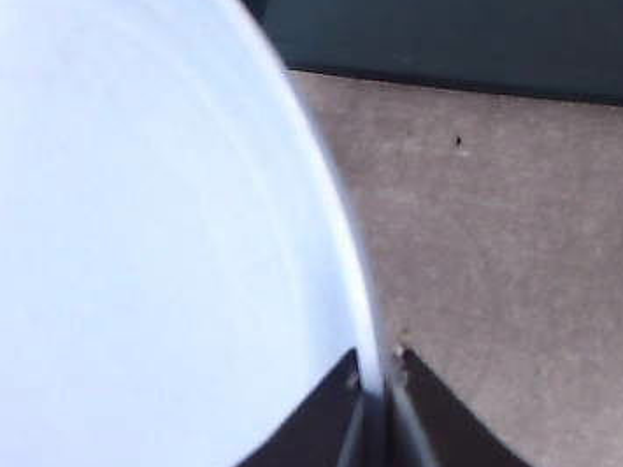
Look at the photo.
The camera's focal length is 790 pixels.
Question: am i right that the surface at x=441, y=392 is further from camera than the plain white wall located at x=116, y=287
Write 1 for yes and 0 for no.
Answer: not in frame

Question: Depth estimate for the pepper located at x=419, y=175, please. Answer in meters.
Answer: not visible

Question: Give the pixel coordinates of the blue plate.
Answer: x=34, y=202

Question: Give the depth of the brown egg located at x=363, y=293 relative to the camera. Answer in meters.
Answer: not visible

